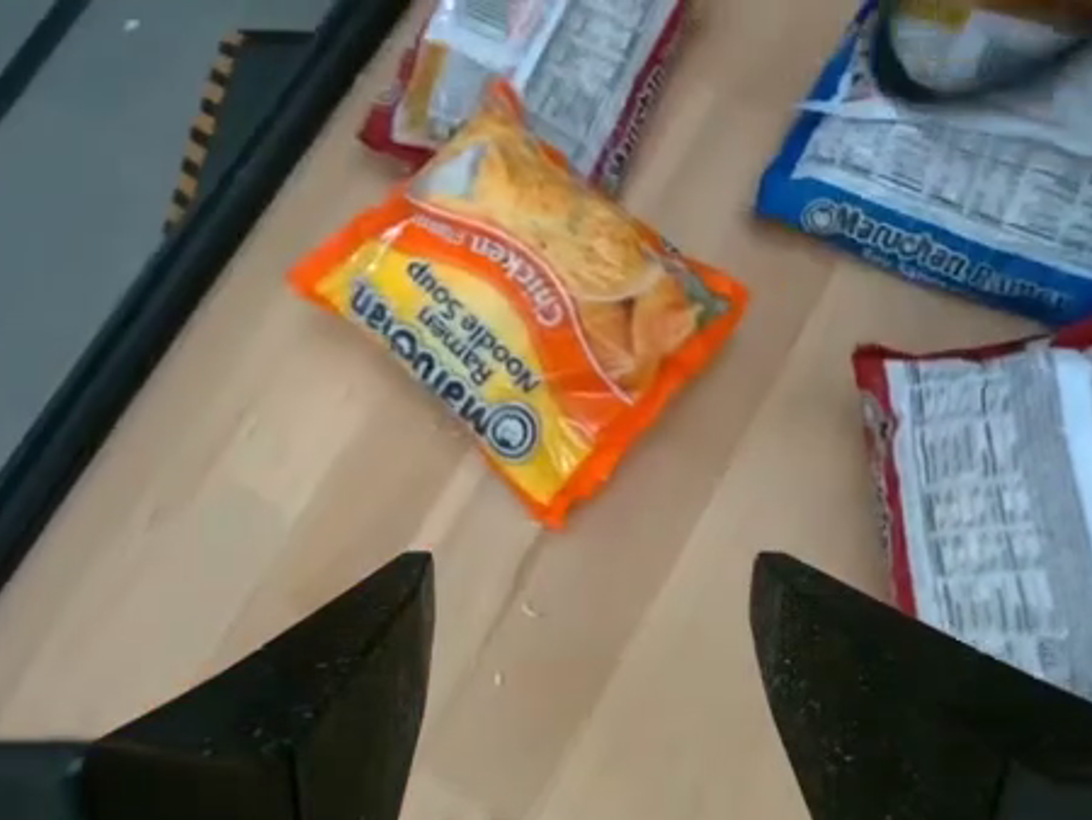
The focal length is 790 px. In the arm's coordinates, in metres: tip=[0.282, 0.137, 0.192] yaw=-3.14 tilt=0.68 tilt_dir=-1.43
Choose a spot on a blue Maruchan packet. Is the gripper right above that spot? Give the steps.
Blue Maruchan packet: at (986, 197)
Where the gripper would land: (603, 661)
Error right in the picture ≈ 0.151 m
Error up in the picture ≈ 0.168 m
Picture right, in the arm's axes = (cos(yaw), sin(yaw)) = (cos(-3.14), sin(-3.14)) = (-1.000, -0.002)
Picture up, in the arm's axes = (-sin(yaw), cos(yaw)) = (0.002, -1.000)
Move = error right * picture right + error up * picture up = 0.151 * (-1.000, -0.002) + 0.168 * (0.002, -1.000) = (-0.151, -0.168) m
Target = tip + move = (0.282, 0.137) + (-0.151, -0.168) = (0.131, -0.031) m
Distance to move = sqrt((-0.151)^2 + (-0.168)^2) = 0.226 m
Lined up (within 0.02 m)? 0.226 >= 0.02, so no
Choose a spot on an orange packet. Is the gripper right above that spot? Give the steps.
Orange packet: at (527, 299)
Where the gripper would land: (603, 661)
Error right in the picture ≈ -0.024 m
Error up in the picture ≈ 0.128 m
Picture right, in the arm's axes = (cos(yaw), sin(yaw)) = (cos(-3.14), sin(-3.14)) = (-1.000, -0.002)
Picture up, in the arm's axes = (-sin(yaw), cos(yaw)) = (0.002, -1.000)
Move = error right * picture right + error up * picture up = -0.024 * (-1.000, -0.002) + 0.128 * (0.002, -1.000) = (0.024, -0.128) m
Target = tip + move = (0.282, 0.137) + (0.024, -0.128) = (0.306, 0.009) m
Distance to move = sqrt(0.024^2 + (-0.128)^2) = 0.130 m
Lined up (within 0.02 m)? 0.130 >= 0.02, so no
